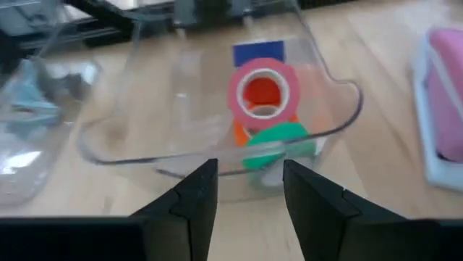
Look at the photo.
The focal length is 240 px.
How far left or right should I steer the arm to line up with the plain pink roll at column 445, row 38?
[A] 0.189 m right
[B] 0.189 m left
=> A
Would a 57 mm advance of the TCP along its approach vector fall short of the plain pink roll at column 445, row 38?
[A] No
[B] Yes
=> B
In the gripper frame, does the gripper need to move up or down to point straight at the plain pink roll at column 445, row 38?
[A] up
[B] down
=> A
